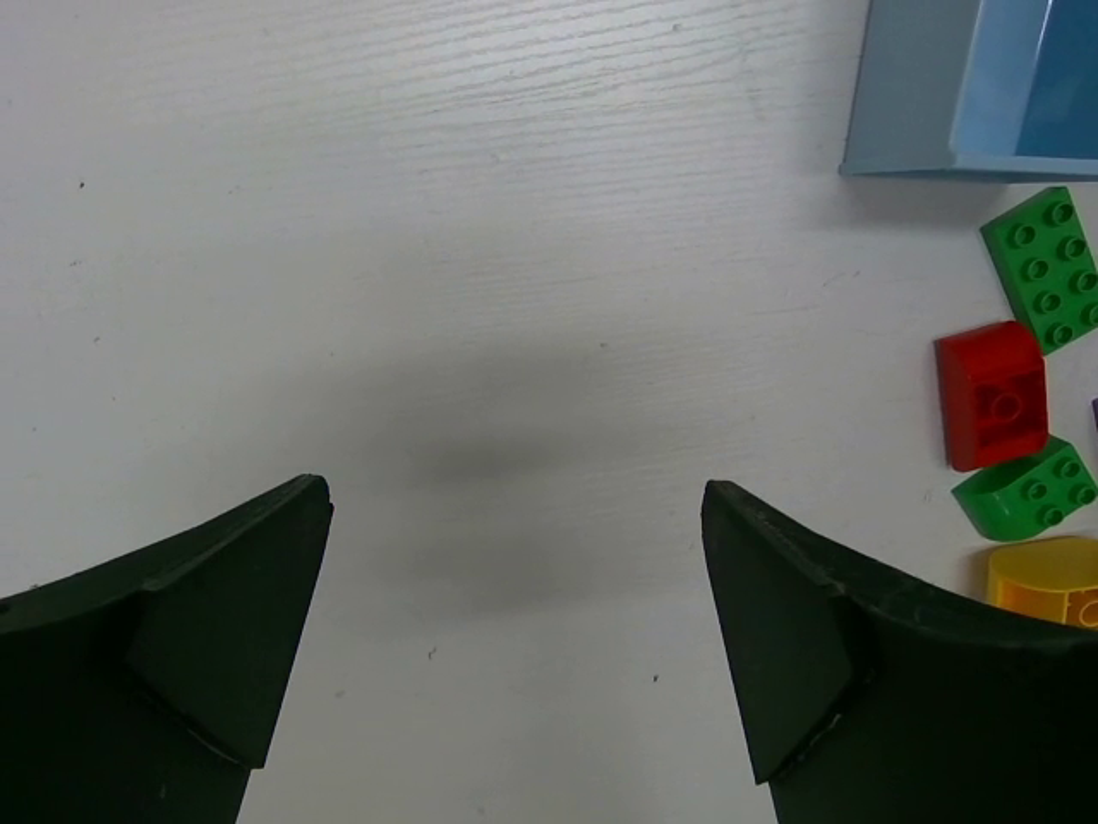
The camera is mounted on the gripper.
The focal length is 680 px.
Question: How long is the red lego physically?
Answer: Probably 0.059 m.

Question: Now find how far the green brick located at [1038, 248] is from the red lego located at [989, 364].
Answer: 0.051 m

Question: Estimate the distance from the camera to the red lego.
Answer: The red lego sits about 0.276 m away.

